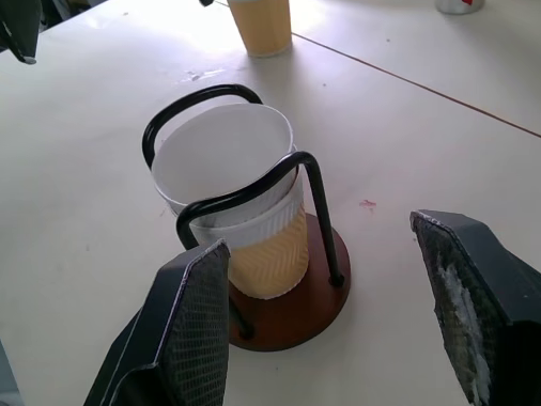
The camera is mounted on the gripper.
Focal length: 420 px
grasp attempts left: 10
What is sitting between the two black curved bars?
white paper cups

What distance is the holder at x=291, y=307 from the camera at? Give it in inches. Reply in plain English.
It's about 10.1 inches away.

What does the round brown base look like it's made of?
wood

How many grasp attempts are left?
10 attempts

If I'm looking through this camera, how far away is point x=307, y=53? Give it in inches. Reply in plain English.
Point x=307, y=53 sits about 18.6 inches away.

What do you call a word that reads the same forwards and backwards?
a palindrome

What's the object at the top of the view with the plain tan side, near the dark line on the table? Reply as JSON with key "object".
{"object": "cup"}

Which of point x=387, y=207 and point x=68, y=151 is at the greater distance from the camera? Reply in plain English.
Farther: point x=68, y=151

